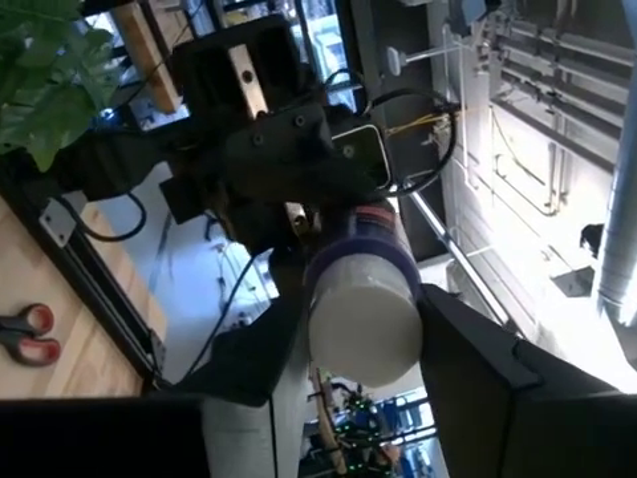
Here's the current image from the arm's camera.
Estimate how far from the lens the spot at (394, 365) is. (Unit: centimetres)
About 9.8 cm.

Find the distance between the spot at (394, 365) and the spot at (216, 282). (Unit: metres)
About 4.482 m.

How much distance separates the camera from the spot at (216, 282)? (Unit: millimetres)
About 4437 mm.

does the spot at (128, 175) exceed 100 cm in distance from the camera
No.

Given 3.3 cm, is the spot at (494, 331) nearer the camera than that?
No.

